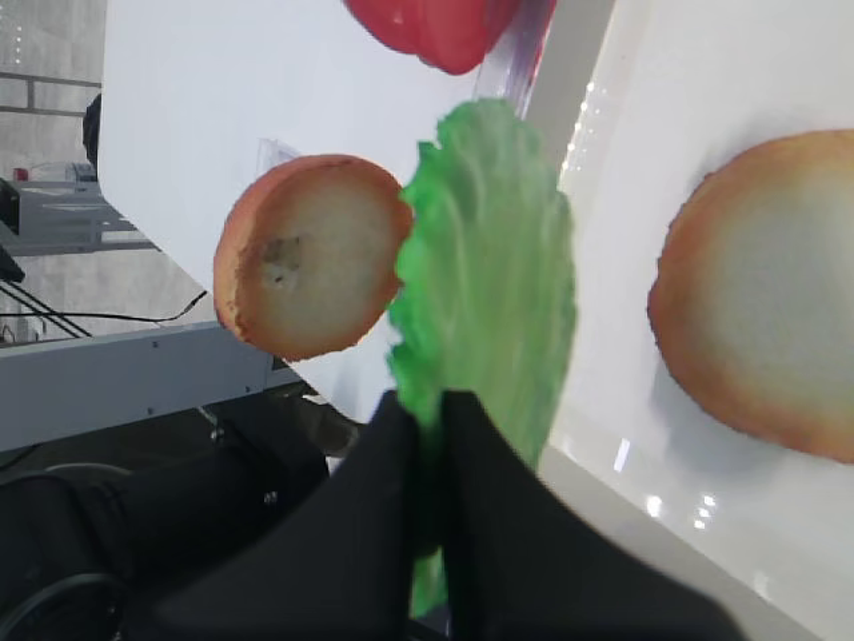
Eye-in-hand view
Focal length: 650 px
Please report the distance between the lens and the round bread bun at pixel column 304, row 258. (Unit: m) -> Depth: 0.270 metres.
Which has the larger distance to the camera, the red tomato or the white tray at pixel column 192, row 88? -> The farther one is the white tray.
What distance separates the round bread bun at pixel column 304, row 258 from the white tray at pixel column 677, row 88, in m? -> About 0.155 metres.
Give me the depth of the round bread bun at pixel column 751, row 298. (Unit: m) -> The depth is 0.199 metres.
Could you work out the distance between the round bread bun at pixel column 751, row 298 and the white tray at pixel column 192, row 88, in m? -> Approximately 0.401 metres.
